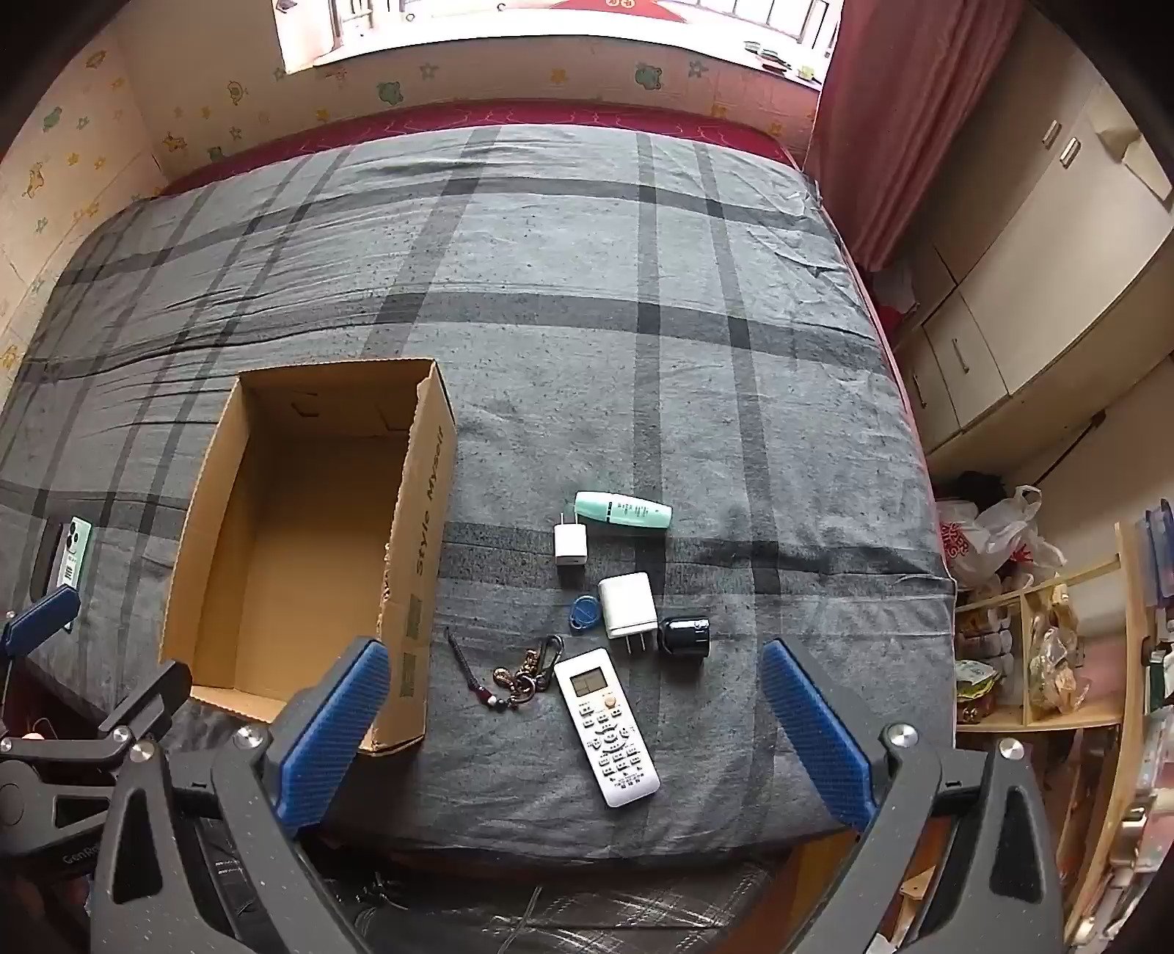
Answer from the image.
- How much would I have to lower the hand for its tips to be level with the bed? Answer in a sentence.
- The tips are 0.261 metres up.
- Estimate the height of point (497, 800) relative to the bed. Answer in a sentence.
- It's 0.000 metres up.
